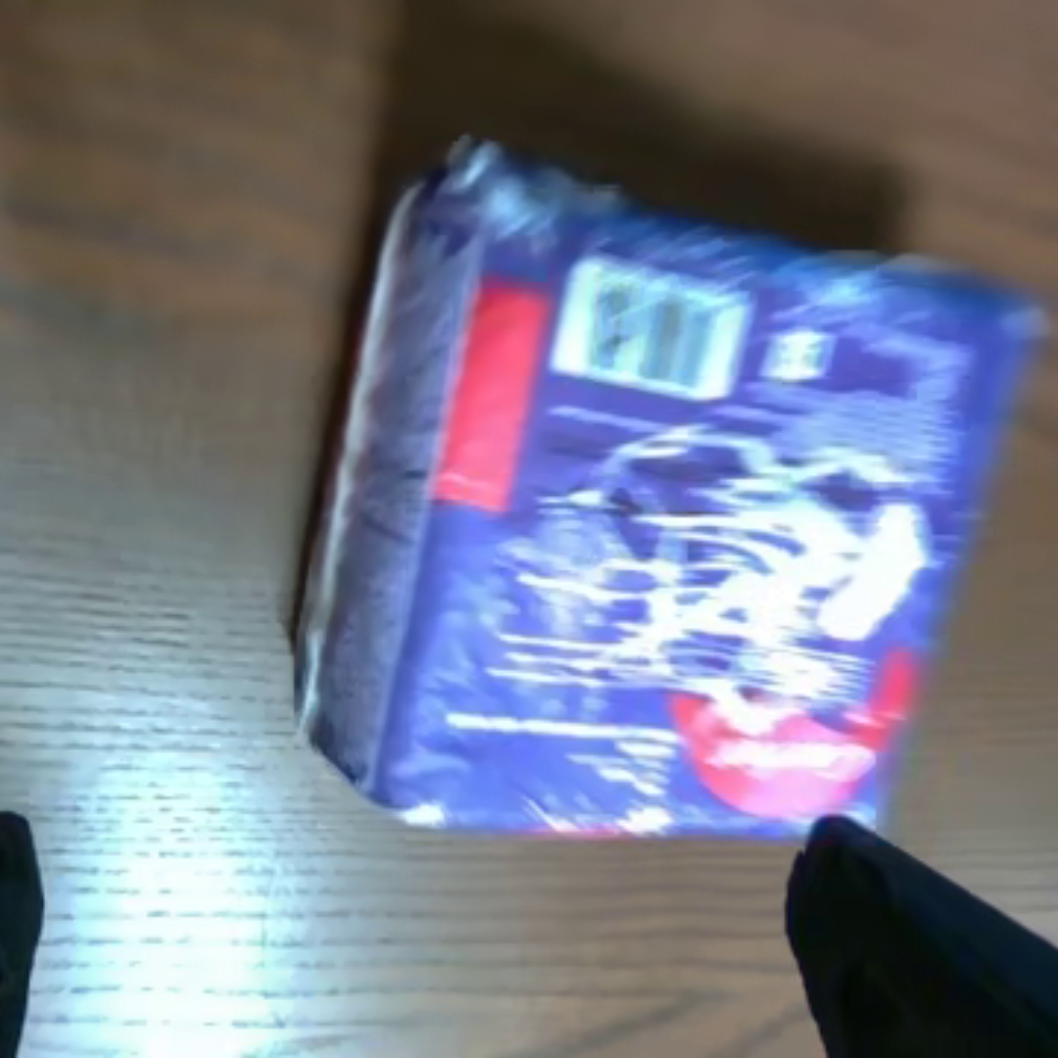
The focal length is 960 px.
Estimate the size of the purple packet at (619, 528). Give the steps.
Real size ≈ 13.7 cm
Edge pixels: (340, 453), (941, 616)
Apparent size = √((941 - 340)² + (616 - 453)²) = 623 px
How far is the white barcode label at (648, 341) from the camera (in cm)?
17.5
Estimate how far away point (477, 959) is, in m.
0.275
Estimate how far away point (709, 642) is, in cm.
19.4
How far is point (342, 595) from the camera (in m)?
0.200
